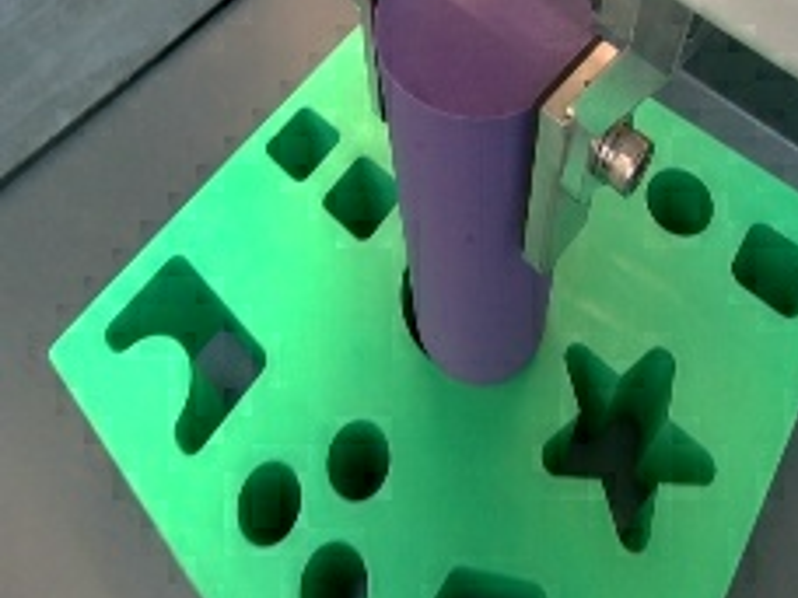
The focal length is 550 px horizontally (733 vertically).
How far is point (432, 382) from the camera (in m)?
0.196
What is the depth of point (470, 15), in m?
0.122
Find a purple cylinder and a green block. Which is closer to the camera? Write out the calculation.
Purple cylinder: at (474, 29), depth ~ 12.0 cm
Green block: at (330, 494), depth ~ 18.2 cm
Comparison: 12.0 < 18.2
Answer: purple cylinder
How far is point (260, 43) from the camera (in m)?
0.351
